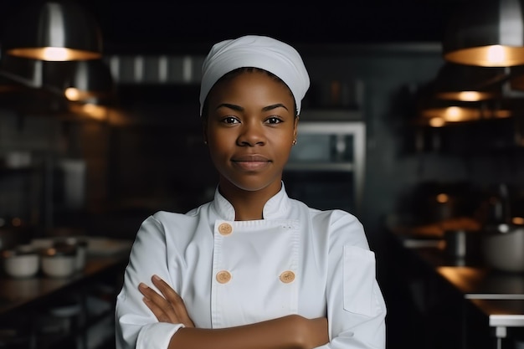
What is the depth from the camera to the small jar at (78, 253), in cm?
307.4
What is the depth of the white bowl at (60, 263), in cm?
285.9
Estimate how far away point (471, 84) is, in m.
3.494
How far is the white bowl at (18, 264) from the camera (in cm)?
281.6
